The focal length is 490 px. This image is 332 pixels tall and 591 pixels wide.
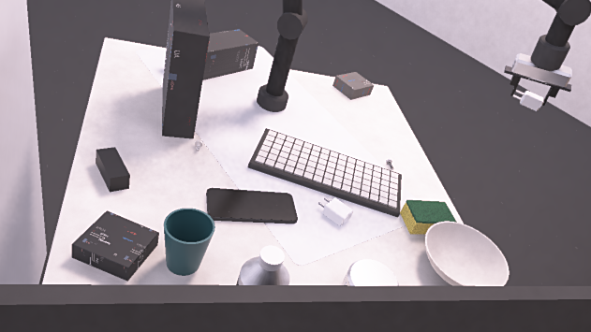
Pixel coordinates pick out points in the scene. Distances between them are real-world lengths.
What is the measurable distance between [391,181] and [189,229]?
44.1 centimetres

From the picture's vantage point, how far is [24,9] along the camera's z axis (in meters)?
1.097

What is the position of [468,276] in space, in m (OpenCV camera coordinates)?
(0.309, 0.197, 0.848)

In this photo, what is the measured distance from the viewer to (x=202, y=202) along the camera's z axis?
835 millimetres

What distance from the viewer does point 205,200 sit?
84.0cm

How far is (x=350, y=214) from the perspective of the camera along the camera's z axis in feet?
2.881

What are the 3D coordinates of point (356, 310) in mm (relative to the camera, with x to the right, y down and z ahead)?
(64, 151, 506)

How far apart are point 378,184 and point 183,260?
0.437m

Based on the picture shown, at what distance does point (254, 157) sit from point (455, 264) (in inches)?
16.59

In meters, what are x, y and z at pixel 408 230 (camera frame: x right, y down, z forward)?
(0.212, 0.121, 0.904)

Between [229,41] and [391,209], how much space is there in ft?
1.798

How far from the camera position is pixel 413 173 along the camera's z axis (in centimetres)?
106.4

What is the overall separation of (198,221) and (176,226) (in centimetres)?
3.0

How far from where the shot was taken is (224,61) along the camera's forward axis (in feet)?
3.757

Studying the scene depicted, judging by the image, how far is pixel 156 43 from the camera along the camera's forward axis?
279.7cm

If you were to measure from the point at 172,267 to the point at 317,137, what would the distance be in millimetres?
477

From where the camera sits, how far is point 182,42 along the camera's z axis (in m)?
0.831

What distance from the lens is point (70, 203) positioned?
767mm
